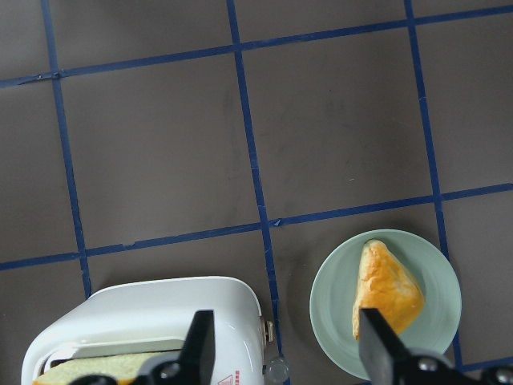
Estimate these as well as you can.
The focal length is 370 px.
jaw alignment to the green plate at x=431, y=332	Right 8.6 inches; down 6.3 inches.
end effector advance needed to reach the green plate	12.7 inches.
